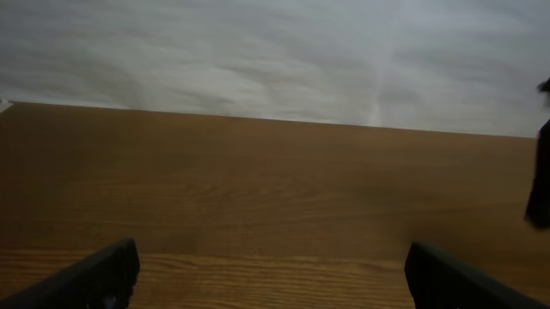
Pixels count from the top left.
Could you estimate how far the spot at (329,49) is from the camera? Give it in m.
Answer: 0.573 meters.
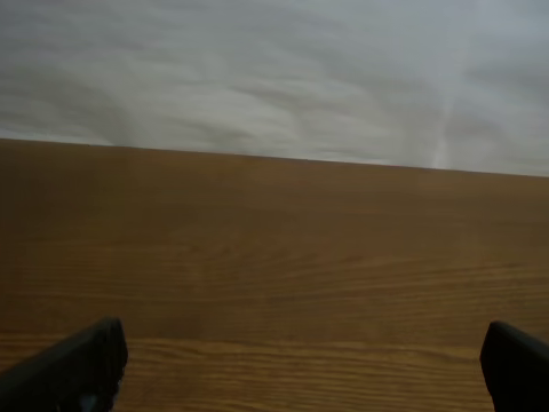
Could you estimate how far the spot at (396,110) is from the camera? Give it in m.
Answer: 0.598 meters.
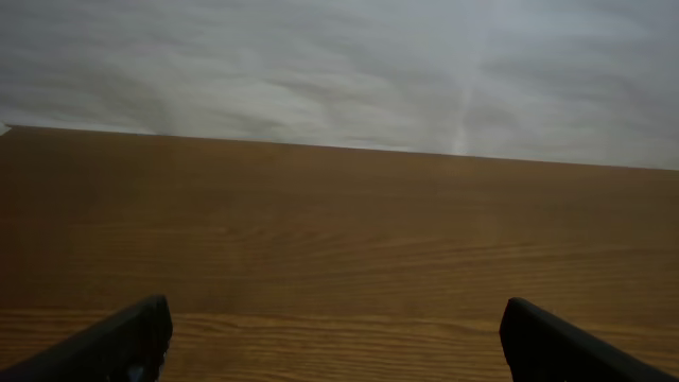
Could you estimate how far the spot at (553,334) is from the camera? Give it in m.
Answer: 0.074 meters.
